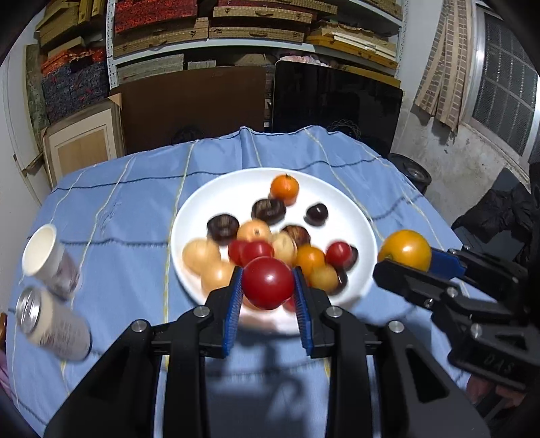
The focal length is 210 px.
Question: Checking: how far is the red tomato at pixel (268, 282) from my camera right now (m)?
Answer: 0.102

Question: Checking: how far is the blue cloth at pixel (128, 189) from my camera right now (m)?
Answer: 0.334

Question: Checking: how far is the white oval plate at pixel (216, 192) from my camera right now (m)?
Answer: 0.298

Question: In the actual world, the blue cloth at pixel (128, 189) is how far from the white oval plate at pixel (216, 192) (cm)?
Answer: 19.8

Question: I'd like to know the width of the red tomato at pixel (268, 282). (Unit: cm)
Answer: 2.8

